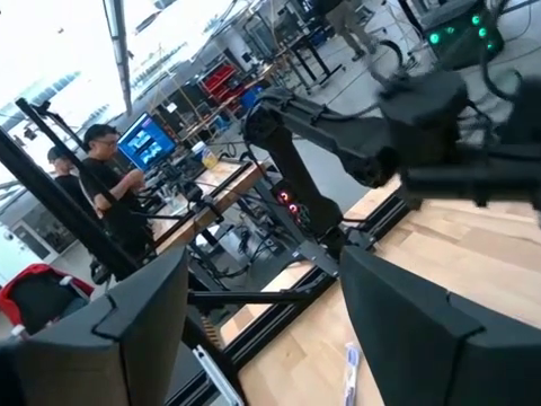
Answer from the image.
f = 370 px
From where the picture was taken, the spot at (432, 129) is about 0.337 m away.
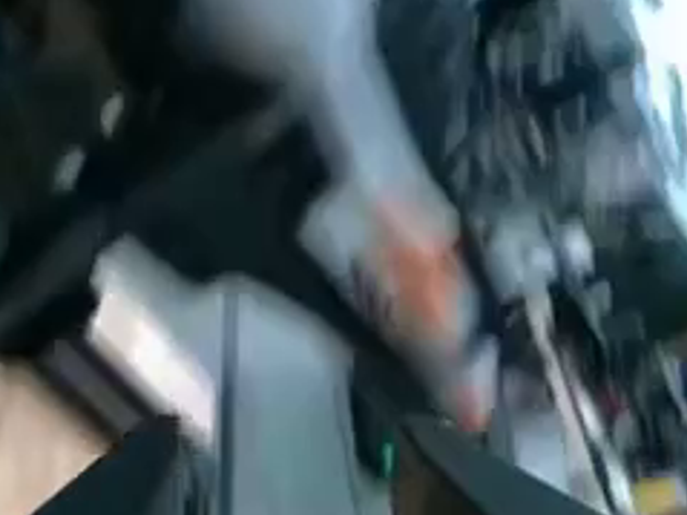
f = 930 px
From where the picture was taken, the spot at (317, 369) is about 3.837 m away.
